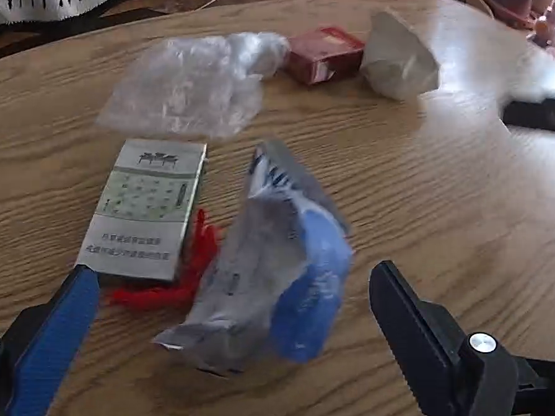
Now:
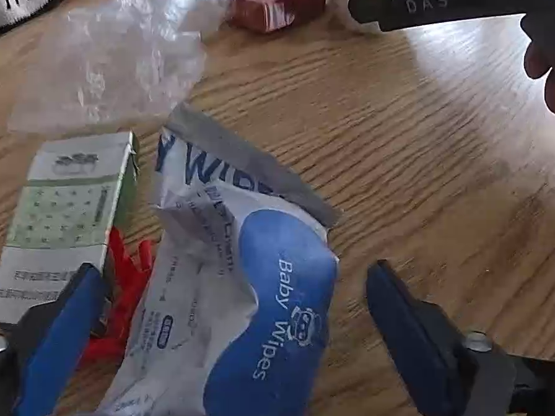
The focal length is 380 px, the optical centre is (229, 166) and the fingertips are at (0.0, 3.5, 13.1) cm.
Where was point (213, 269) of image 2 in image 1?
[276, 243]
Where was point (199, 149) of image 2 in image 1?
[274, 163]
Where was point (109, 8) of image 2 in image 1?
[200, 44]
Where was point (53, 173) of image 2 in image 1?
[138, 164]
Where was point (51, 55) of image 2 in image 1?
[146, 71]
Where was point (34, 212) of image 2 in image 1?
[122, 191]
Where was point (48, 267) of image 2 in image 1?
[134, 233]
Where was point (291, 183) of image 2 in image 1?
[325, 199]
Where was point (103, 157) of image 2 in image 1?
[182, 159]
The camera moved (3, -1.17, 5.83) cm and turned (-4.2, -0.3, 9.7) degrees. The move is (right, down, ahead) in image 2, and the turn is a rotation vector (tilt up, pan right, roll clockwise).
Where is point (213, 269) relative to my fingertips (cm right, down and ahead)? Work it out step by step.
Same point in image 1: (276, 243)
Lens distortion: small
With the camera's turn undone = (276, 243) rotated by (4.2, 0.3, -9.7) degrees = (287, 206)
Disparity in x = 287 - 213 = 74 px
Pixels from centre = 287 - 229 = 58 px
Depth = (focal length * move right - pixels from centre * move ahead) / disparity = (380 * 3 - 58 * 5.83) / 74 = (1140 - 338.14) / 74 = 801.86 / 74 = 10.8 cm
Right of the camera = (x - centre x) * depth / focal length = (213 - 229) * 10.8 / 380 = -0.5 cm
Down from the camera = (y - centre y) * depth / focal length = (269 - 166) * 10.8 / 380 = 2.9 cm
From the fingertips = (right, down, depth) - fingertips = (-0.5, 2.9, 10.8) - (0.0, 3.5, 13.1) = (-0.5, -0.6, -2.3) cm
Between the fingers? maybe
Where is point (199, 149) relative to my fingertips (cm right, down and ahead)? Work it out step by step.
Same point in image 1: (274, 163)
Lens distortion: small
With the camera's turn undone = (274, 163) rotated by (4.2, 0.3, -9.7) degrees = (273, 127)
Disparity in x = 273 - 199 = 74 px
Pixels from centre = 273 - 229 = 44 px
Depth = (focal length * move right - pixels from centre * move ahead) / disparity = (380 * 3 - 44 * 5.83) / 74 = (1140 - 256.52) / 74 = 883.48 / 74 = 11.9 cm
Right of the camera = (x - centre x) * depth / focal length = (199 - 229) * 11.9 / 380 = -0.9 cm
Down from the camera = (y - centre y) * depth / focal length = (149 - 166) * 11.9 / 380 = -0.5 cm
From the fingertips = (right, down, depth) - fingertips = (-0.9, -0.5, 11.9) - (0.0, 3.5, 13.1) = (-0.9, -4.0, -1.2) cm
Between the fingers? no
